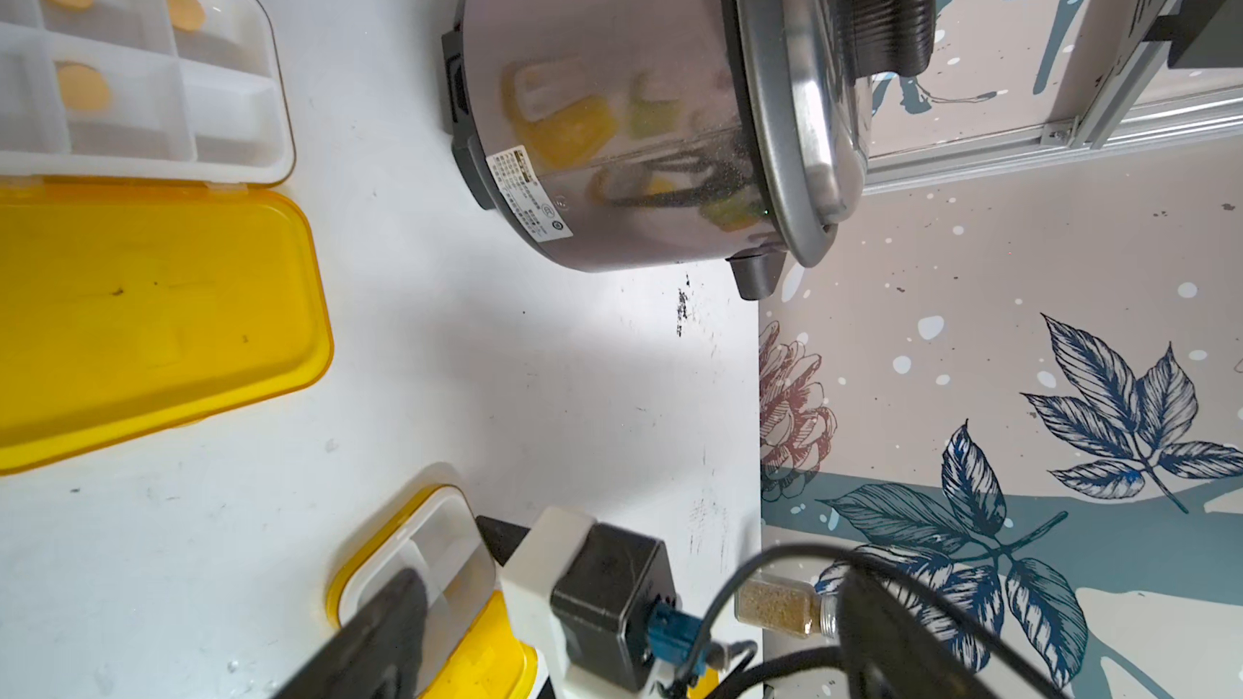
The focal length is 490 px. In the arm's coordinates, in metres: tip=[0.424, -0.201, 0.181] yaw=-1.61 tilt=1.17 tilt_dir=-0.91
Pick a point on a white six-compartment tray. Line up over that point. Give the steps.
White six-compartment tray: at (195, 120)
Where the gripper would land: (230, 503)
Gap right in the image ≈ -0.031 m
Gap up in the image ≈ 0.119 m
Image right, in the arm's axes = (cos(yaw), sin(yaw)) = (cos(-1.61), sin(-1.61)) = (-0.039, -0.999)
Image up, in the arm's axes = (-sin(yaw), cos(yaw)) = (0.999, -0.039)
Move = gap right × image right + gap up × image up = -0.031 × (-0.039, -0.999) + 0.119 × (0.999, -0.039) = (0.120, 0.026) m
New position = tip + move = (0.424, -0.201) + (0.120, 0.026) = (0.544, -0.175) m
Length of the move = √(0.120² + 0.026²) = 0.123 m
Already lined up (within 0.02 m)? 0.123 ≥ 0.02, so no
